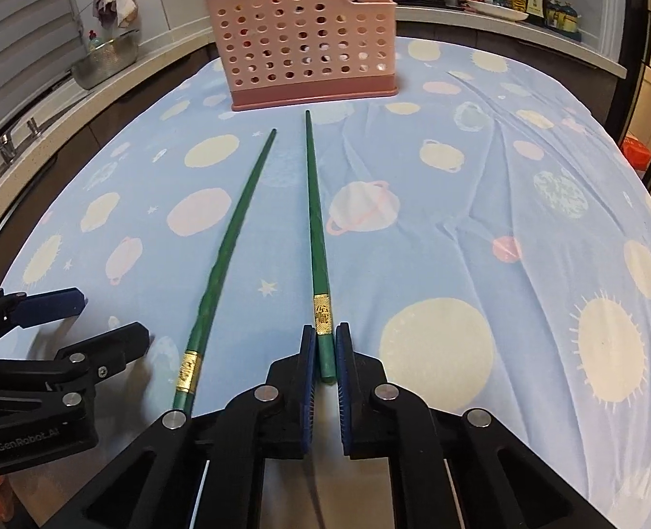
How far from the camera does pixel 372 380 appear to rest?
8.8 cm

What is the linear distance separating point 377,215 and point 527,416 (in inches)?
5.19

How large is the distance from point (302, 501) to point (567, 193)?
0.250m

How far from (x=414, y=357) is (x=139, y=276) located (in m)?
0.163

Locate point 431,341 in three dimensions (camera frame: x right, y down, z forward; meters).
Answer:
(0.046, 0.033, 0.121)

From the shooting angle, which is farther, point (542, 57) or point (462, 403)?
point (542, 57)

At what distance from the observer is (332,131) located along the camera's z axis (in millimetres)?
232

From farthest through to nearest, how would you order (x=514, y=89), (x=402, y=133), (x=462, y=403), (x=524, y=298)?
(x=514, y=89)
(x=402, y=133)
(x=524, y=298)
(x=462, y=403)

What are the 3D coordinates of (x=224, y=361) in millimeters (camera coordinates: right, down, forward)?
(-46, 44, 126)

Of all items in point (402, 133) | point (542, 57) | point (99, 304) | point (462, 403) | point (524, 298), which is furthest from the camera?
point (542, 57)

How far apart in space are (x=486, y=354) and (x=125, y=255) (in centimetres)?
22.4

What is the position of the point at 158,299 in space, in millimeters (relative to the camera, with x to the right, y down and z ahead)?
(-94, 20, 150)

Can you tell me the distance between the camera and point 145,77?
1.712 feet

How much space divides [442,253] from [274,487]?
0.444 feet

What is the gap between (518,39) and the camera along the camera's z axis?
49.8cm

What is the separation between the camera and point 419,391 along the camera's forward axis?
0.109m

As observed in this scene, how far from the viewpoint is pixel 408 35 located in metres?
0.606

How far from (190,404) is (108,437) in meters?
0.057

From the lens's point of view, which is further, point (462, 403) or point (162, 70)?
point (162, 70)

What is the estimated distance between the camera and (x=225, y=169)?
8.53 inches

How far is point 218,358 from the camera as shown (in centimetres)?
12.7

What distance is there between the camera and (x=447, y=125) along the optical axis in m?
0.225

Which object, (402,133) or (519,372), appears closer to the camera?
(519,372)
